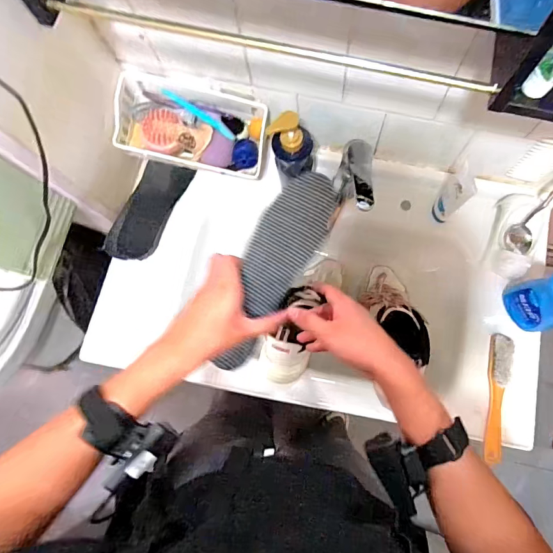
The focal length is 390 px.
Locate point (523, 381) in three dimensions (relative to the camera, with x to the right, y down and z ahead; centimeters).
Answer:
(44.6, 18.8, 65.3)

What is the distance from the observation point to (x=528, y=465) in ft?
4.49

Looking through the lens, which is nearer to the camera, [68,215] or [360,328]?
[360,328]

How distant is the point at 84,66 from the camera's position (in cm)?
57.8

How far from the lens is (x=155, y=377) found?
1.352 feet

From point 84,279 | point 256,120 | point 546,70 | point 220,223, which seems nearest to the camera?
point 546,70

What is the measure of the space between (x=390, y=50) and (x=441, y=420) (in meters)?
0.46

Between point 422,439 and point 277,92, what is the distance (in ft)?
1.84

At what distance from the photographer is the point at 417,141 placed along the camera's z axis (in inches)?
26.05

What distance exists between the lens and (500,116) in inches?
22.32

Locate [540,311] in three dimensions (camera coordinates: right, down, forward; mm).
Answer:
(429, 57, 581)

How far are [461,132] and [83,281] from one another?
0.82 meters

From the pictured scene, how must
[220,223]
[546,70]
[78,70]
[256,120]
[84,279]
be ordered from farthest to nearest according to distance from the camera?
[84,279], [220,223], [256,120], [78,70], [546,70]

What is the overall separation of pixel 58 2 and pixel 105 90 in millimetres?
207

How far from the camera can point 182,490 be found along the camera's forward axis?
0.50 m

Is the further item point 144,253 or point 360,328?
point 144,253

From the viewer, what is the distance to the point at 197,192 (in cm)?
78.7

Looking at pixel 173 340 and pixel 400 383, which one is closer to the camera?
pixel 400 383

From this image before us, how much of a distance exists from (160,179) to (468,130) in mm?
589

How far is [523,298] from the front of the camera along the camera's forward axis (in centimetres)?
61.7

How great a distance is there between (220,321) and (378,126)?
1.450 feet

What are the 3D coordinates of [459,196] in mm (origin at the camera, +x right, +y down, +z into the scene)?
(310, -134, 614)

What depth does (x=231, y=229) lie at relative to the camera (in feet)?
2.72
